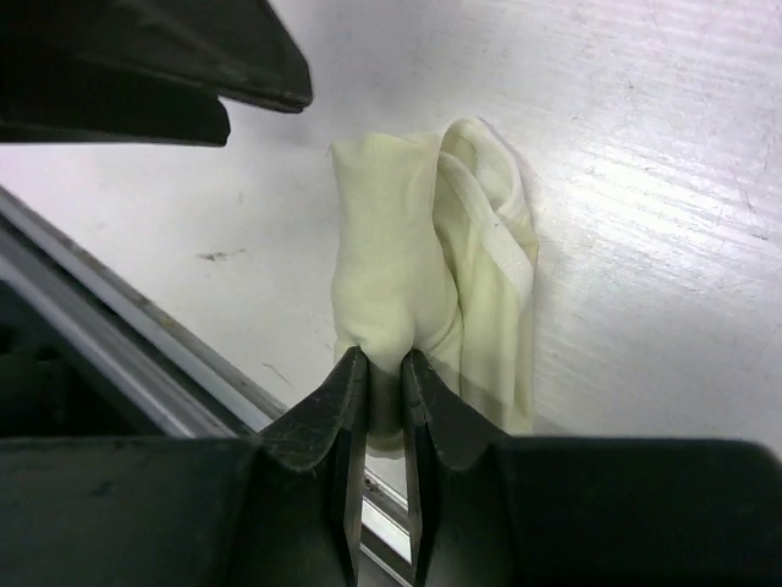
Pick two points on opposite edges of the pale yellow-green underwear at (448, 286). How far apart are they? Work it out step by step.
Physical span ≈ 5.8 cm
Endpoints: (331, 286), (533, 286)
Apparent span = 533 − 331 = 202 px
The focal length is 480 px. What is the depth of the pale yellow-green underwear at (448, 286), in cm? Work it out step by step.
Distance = focal length × physical span ÷ apparent span = 480 × 5.8 ÷ 202 = 13.8 cm
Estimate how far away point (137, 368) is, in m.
0.254
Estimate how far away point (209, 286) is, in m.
0.219
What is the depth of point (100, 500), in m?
0.031
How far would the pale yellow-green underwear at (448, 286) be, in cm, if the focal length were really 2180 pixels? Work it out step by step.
Distance = focal length × physical span ÷ apparent span = 2180 × 5.8 ÷ 202 = 62.6 cm
